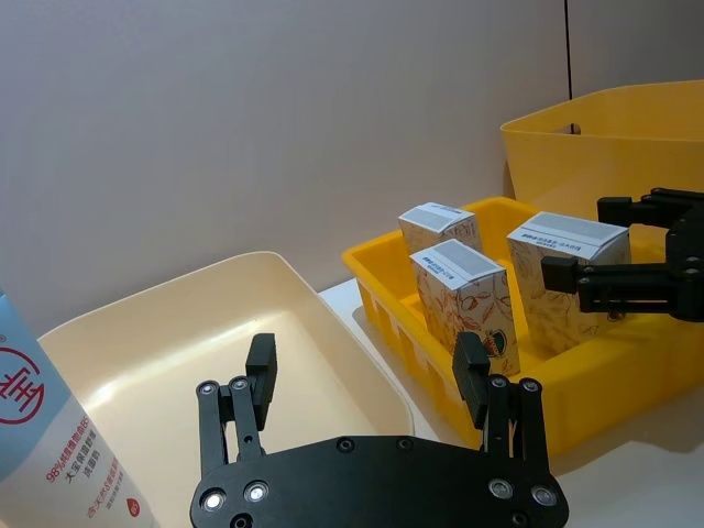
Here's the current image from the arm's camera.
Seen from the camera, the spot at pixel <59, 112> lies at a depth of 14.6 in.
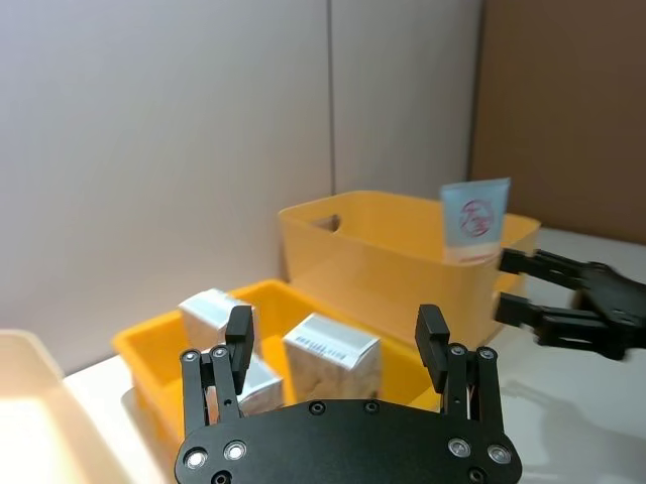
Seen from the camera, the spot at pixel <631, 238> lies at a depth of 28.8 in.
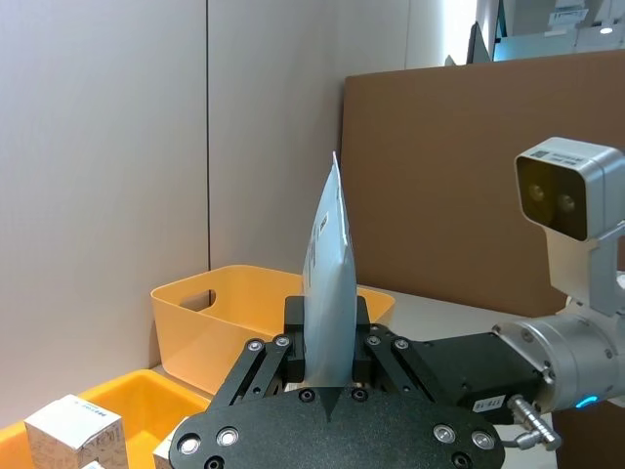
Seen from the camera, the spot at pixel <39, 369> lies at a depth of 16.2 in.
